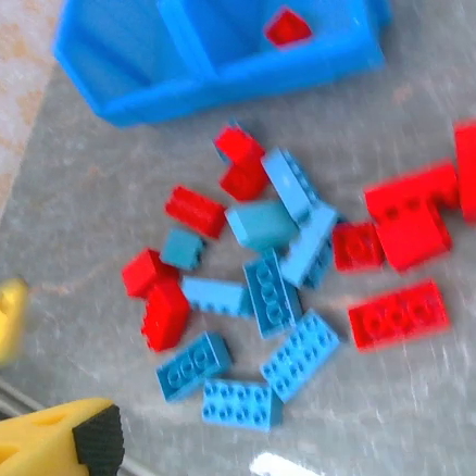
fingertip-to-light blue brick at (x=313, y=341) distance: 22.2 centimetres
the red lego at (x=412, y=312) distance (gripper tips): 20.4 centimetres
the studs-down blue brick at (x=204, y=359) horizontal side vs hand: left
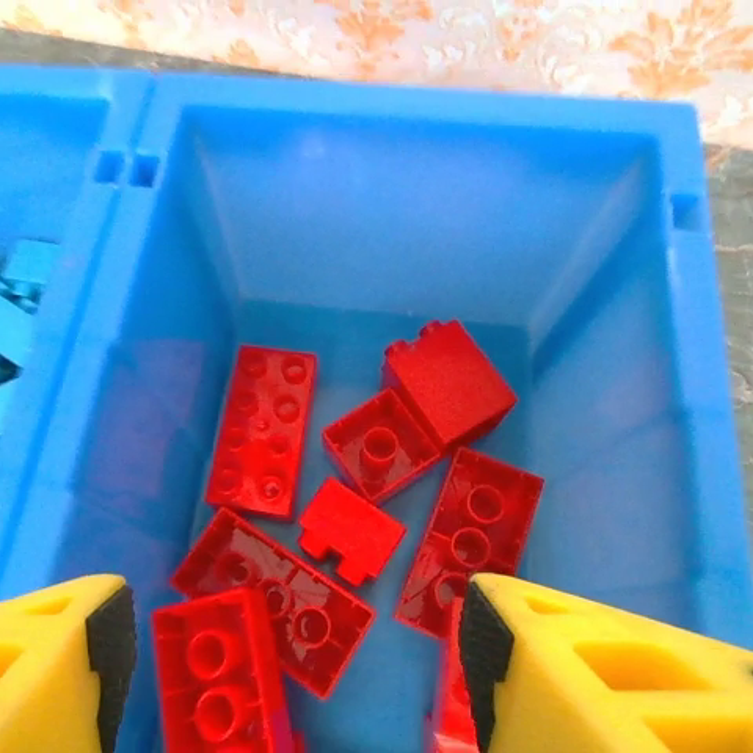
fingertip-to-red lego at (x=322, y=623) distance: 11.4 centimetres
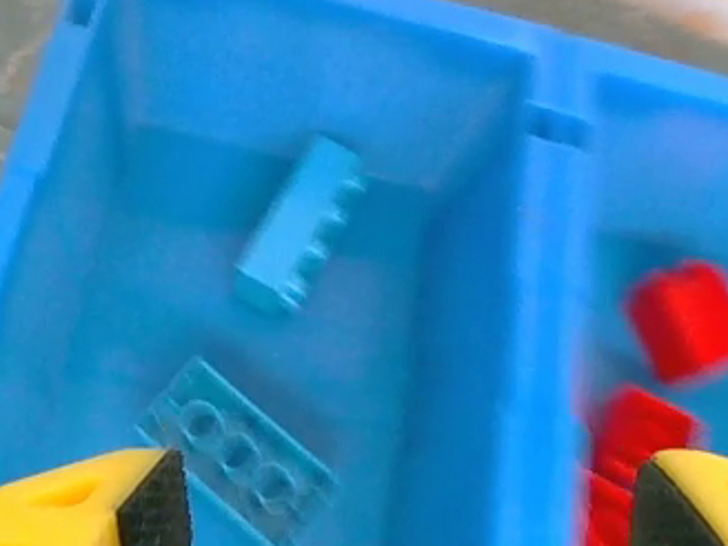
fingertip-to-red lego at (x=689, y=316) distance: 27.8 centimetres
